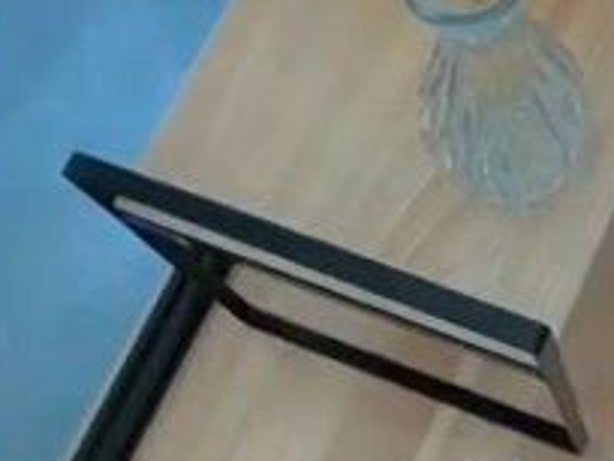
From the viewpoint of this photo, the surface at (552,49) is 30.5 centimeters away.
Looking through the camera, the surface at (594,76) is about 37.7 centimeters away.
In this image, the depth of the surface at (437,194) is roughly 37.9 centimeters.
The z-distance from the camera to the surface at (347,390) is 51.5 centimeters.
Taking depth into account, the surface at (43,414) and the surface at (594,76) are 131.3 centimeters apart.
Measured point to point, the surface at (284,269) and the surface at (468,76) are 11.0 centimeters apart.
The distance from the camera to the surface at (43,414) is 154.2 centimeters.
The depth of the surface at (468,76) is 29.9 centimeters.
